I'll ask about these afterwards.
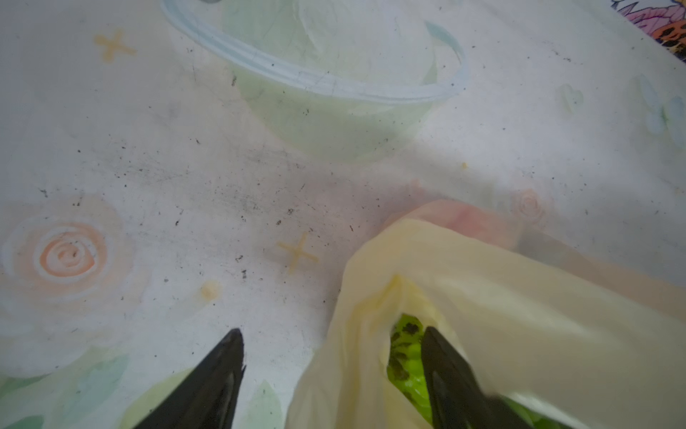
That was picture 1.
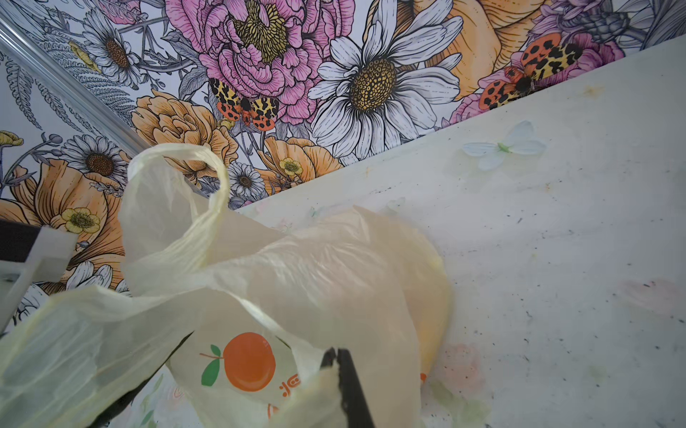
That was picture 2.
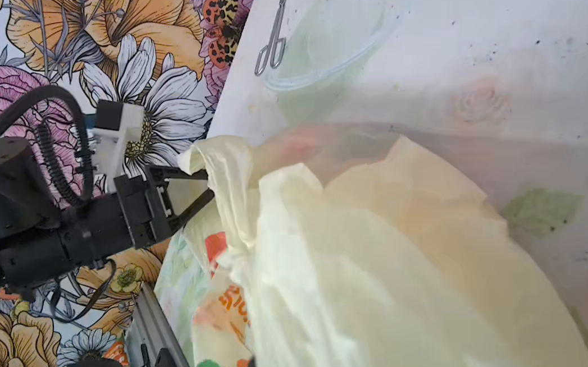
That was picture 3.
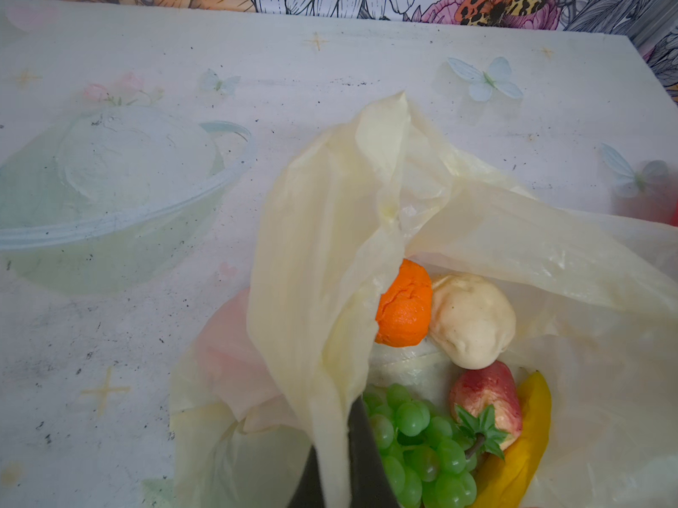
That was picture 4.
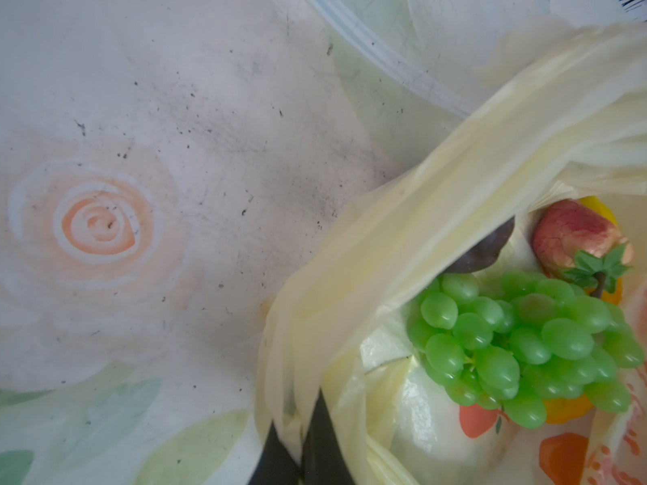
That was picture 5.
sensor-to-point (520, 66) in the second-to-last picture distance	429 millimetres.
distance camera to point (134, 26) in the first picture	172 millimetres.
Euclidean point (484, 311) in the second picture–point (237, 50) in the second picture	591 millimetres.
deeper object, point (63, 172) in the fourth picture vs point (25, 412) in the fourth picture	Point (63, 172) in the fourth picture.
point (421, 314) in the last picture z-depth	159 millimetres.
